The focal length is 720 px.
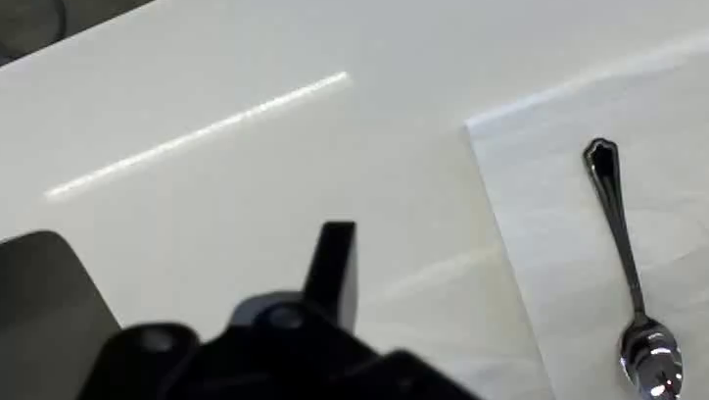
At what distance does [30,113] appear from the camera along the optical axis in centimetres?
40.3

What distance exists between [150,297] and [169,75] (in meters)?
0.131

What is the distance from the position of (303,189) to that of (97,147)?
11.4 centimetres

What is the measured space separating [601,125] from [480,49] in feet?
0.261

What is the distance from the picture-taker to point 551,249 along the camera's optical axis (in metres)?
0.410

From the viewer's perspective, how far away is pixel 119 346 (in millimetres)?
109

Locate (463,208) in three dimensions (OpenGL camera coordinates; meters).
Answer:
(0.062, -0.005, -0.405)

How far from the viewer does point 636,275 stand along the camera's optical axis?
0.410m

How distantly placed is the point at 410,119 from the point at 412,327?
5.00 inches

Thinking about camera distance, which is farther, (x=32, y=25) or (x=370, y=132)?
(x=32, y=25)

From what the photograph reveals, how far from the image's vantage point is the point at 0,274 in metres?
0.435

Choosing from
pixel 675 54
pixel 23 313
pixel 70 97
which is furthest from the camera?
pixel 23 313

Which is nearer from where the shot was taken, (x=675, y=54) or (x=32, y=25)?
(x=675, y=54)

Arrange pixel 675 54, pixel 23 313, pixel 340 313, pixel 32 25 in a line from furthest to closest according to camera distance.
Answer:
1. pixel 32 25
2. pixel 23 313
3. pixel 675 54
4. pixel 340 313

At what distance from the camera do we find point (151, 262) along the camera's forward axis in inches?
16.75

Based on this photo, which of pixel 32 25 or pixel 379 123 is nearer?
pixel 379 123

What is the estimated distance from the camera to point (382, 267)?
1.373 ft

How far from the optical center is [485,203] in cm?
40.4

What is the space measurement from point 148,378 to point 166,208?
0.323 meters

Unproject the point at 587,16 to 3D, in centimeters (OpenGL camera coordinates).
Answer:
(12.3, 9.7, -36.8)

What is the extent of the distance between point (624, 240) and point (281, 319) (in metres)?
0.334

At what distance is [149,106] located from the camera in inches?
15.65

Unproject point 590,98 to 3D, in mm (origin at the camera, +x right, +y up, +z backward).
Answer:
(128, 55, -379)
